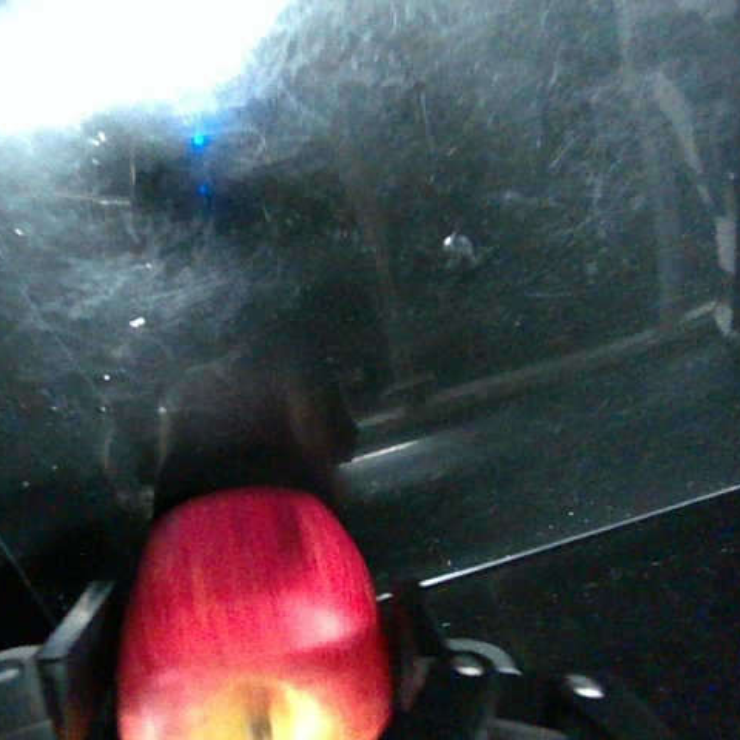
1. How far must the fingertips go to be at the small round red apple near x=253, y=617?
1.6 in
